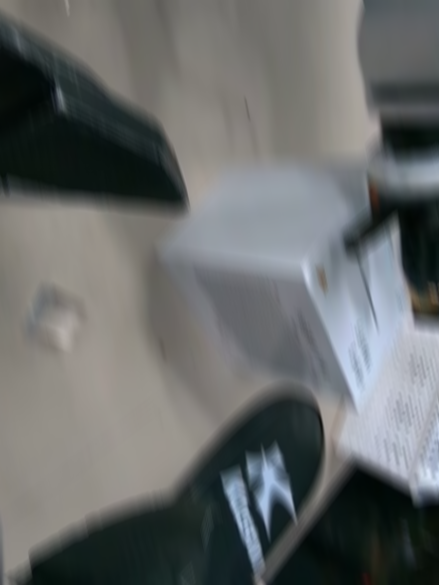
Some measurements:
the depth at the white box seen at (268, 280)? approximately 11.7 inches
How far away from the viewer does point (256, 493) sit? approximately 19.4 inches
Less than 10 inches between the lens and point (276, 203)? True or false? false
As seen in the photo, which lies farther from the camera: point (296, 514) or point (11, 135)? point (296, 514)
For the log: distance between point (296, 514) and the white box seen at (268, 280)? approximately 16.3 inches
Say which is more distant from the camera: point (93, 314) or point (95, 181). point (93, 314)
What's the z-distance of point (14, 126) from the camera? approximately 2.5 inches
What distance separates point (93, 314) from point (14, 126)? approximately 11.1 inches
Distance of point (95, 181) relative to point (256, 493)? approximately 19.1 inches
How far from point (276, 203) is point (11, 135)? approximately 11.1 inches
